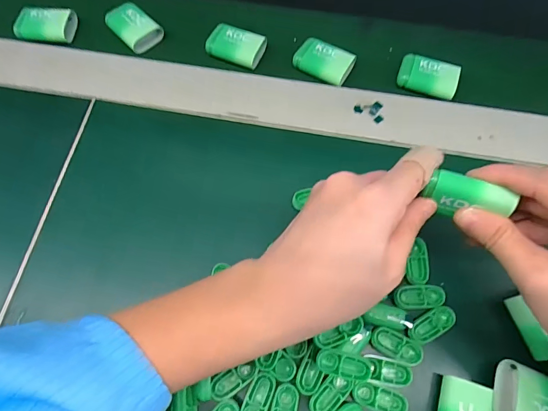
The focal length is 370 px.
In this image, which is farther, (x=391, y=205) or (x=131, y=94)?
(x=131, y=94)

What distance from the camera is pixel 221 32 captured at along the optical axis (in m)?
0.348

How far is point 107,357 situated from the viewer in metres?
0.177

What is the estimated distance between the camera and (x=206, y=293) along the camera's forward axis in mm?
194

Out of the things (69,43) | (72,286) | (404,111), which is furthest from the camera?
(69,43)

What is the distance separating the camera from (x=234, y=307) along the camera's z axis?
18.7 centimetres

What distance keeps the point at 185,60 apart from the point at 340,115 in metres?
0.158

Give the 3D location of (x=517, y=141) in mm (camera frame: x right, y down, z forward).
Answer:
(205, -53, 315)

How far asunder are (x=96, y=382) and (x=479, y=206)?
0.703 feet

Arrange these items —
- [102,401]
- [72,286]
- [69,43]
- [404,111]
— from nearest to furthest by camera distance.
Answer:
[102,401] → [72,286] → [404,111] → [69,43]

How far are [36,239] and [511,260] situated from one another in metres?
0.315

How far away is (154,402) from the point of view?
0.586 feet

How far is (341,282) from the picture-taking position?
7.17 inches

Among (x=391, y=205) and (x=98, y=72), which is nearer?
(x=391, y=205)

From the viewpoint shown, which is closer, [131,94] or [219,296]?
[219,296]

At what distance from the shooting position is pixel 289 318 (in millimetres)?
187

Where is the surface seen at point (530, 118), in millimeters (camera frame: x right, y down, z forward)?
(223, -76, 326)

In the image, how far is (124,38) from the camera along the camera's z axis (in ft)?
1.143

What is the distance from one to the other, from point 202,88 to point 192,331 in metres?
0.229

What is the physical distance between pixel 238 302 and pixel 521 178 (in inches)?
6.19

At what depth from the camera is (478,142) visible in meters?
0.317

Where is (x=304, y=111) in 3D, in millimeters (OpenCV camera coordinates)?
(27, -83, 329)
